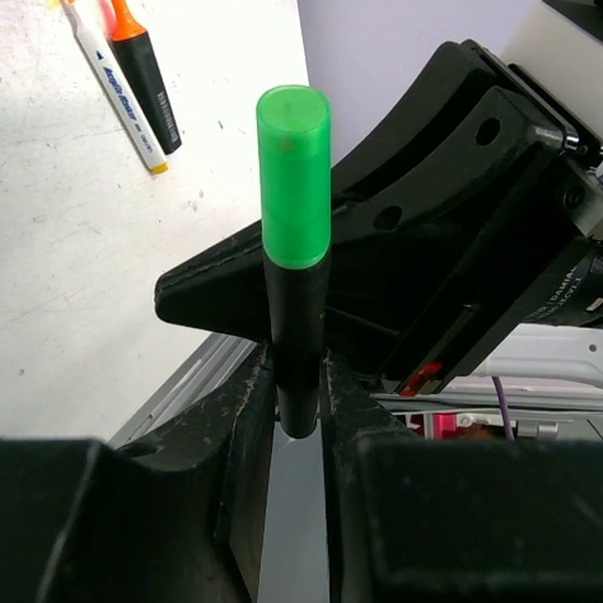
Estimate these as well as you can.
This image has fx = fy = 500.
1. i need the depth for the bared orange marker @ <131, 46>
about 29.6 centimetres
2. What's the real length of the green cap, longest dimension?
about 3.6 centimetres
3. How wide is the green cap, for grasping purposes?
about 1.3 centimetres
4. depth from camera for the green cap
about 8.5 centimetres
